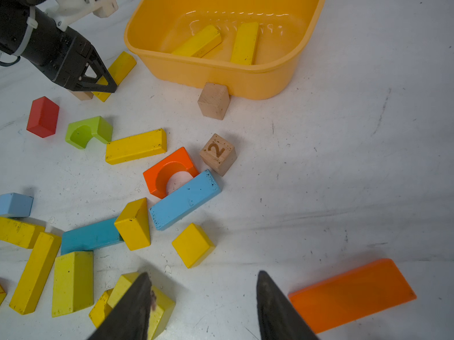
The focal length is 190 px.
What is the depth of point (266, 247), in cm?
20.2
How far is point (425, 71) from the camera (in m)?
0.212
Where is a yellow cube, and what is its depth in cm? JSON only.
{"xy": [193, 245], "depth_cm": 19.4}
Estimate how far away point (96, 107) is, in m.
0.344
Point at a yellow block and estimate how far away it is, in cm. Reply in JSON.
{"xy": [31, 283], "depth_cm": 25.0}
